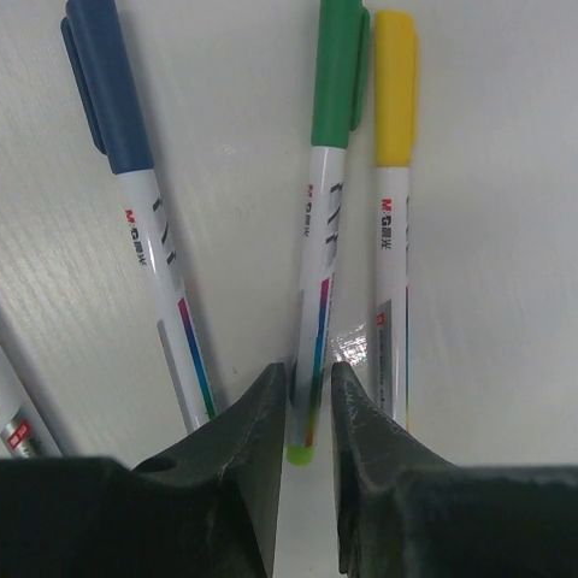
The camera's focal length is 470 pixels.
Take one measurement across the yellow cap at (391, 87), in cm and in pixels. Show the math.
Real size ≈ 1.3 cm
Opposite edges: (375, 87), (417, 87)
Size in pixels = 417 − 375 = 42 px
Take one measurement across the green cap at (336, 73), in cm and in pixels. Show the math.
Real size ≈ 1.4 cm
Opposite edges: (317, 72), (365, 75)
Size in pixels = √((365 − 317)² + (75 − 72)²) = 48 px
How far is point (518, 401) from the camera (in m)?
0.18
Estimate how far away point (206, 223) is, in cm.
13.5
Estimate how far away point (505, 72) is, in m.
0.15
